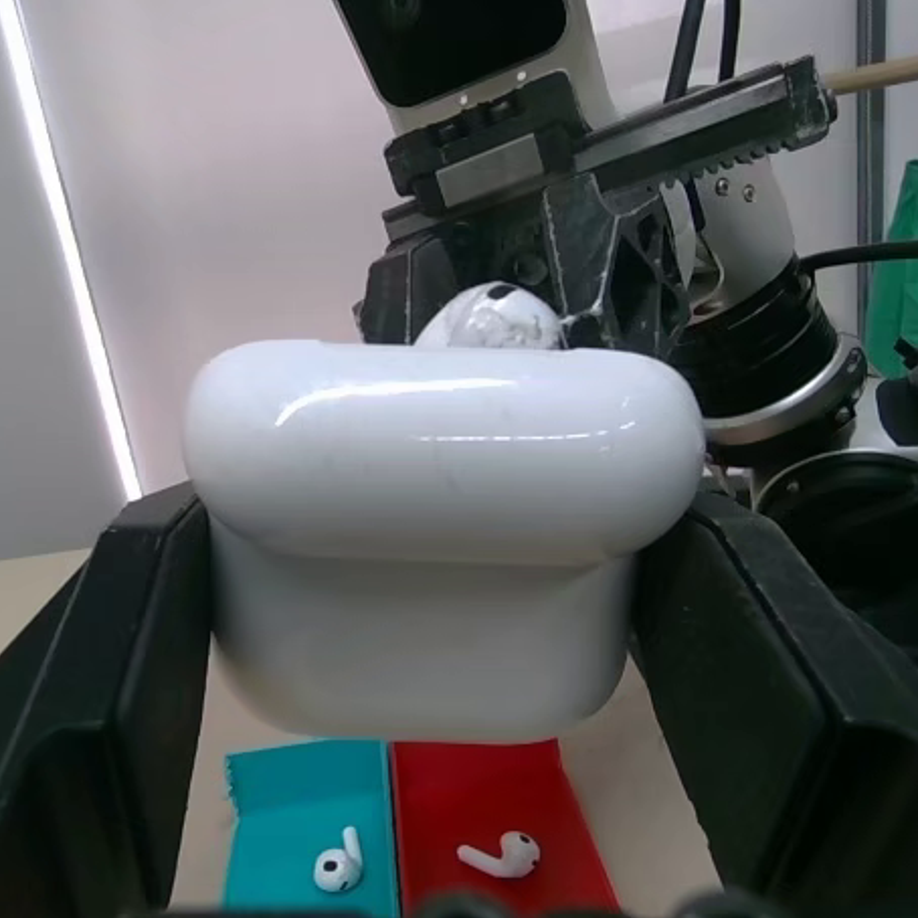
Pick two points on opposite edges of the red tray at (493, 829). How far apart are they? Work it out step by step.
True size ~ 7.3 cm
Endpoints: (398, 831), (588, 829)
Size in pixels = sqrt((588 - 398)**2 + (831 - 829)**2) = 190 px
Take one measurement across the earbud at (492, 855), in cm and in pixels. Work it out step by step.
True size ~ 2.9 cm
Endpoints: (457, 855), (538, 855)
Size in pixels = 538 - 457 = 81 px
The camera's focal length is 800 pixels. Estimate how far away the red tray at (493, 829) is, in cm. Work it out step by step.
Distance from the camera = focal length * true size / size in pixels = 800 * 7.3 / 190 = 30.7 cm
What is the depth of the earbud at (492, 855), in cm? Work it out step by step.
Distance from the camera = focal length * true size / size in pixels = 800 * 2.9 / 81 = 28.6 cm
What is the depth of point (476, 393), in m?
0.076
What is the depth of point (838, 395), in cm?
28.4
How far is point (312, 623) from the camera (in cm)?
9.0
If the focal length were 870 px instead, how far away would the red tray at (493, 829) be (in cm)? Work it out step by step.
Distance from the camera = focal length * true size / size in pixels = 870 * 7.3 / 190 = 33.4 cm
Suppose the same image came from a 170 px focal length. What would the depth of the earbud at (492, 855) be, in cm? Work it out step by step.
Distance from the camera = focal length * true size / size in pixels = 170 * 2.9 / 81 = 6.1 cm
